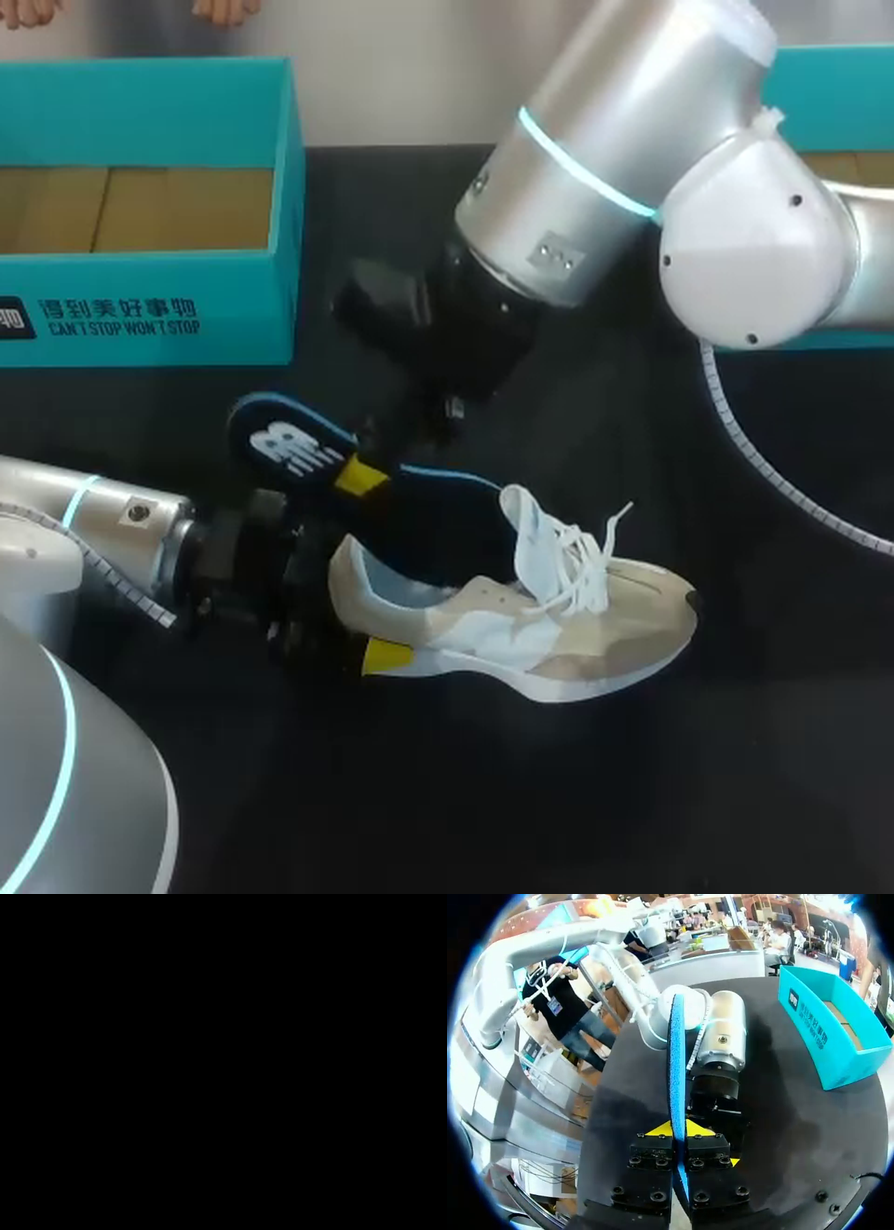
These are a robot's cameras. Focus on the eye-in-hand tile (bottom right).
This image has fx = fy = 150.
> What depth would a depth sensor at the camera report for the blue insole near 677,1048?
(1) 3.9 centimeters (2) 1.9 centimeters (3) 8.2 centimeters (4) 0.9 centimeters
3
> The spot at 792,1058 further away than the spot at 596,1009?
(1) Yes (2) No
2
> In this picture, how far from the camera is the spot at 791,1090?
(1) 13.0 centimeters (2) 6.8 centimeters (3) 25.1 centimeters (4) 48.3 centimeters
3
